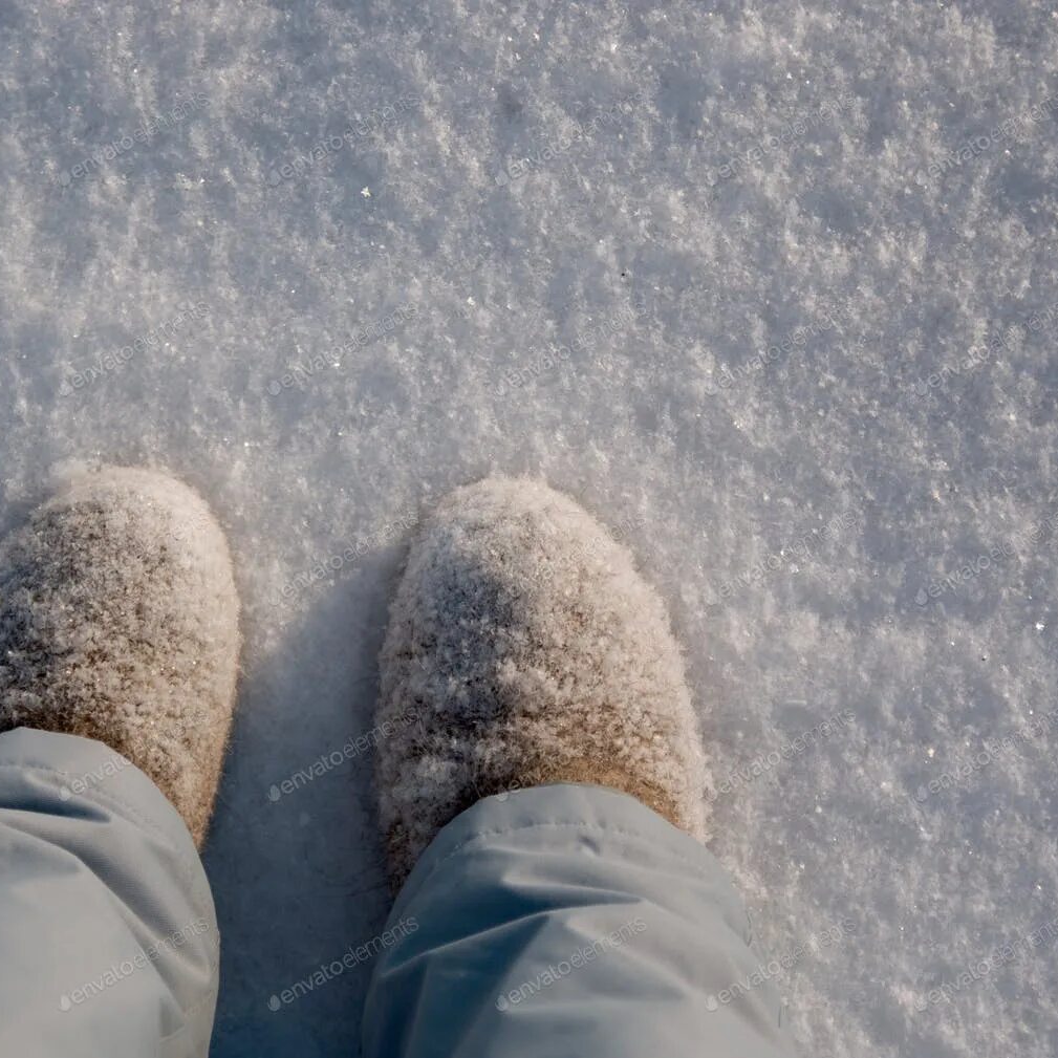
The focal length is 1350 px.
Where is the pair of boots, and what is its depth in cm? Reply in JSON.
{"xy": [453, 651], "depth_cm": 48.0}
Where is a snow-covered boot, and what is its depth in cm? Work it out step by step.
Pixel: (527, 670)
Opposite edges: (474, 486), (558, 780)
Apparent span = √((558 − 474)² + (780 − 486)²) = 306 px
Real span ≈ 10.9 cm
Distance = focal length × real span / apparent span = 1350 × 10.9 / 306 = 48.1 cm
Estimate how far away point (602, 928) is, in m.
0.393
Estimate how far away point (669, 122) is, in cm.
51.4
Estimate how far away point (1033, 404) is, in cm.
51.3
